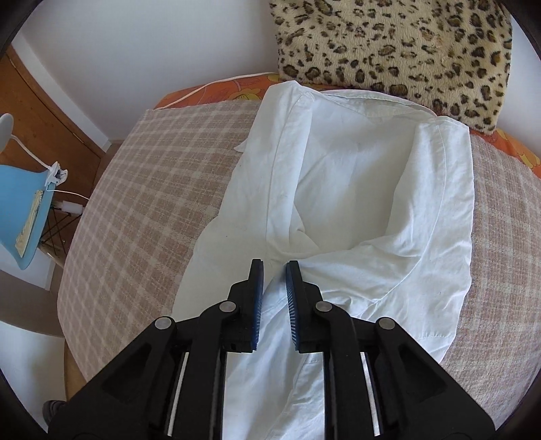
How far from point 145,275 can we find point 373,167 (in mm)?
256

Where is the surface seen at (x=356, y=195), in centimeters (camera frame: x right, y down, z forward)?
(6.6, -1.5, 15.6)

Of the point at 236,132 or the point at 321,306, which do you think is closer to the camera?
the point at 321,306

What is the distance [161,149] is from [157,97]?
18.15 inches

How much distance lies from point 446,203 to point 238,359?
170mm

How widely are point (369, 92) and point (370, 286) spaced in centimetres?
23.5

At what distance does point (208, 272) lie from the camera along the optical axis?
15.1 centimetres

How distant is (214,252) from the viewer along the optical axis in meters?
0.154

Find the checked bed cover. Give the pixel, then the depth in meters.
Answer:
(142, 190), 0.268 meters

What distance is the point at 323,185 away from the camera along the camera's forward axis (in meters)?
0.164

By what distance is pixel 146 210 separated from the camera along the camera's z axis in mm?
245

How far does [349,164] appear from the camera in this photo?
16.5 cm

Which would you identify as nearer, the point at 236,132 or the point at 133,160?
the point at 236,132

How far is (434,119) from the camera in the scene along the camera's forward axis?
0.526 ft

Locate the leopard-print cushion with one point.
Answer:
(399, 47)

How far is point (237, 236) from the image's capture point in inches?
5.93

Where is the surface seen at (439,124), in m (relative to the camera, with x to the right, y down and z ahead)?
(0.177, -0.094, 0.153)

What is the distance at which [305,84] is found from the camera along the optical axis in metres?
0.282
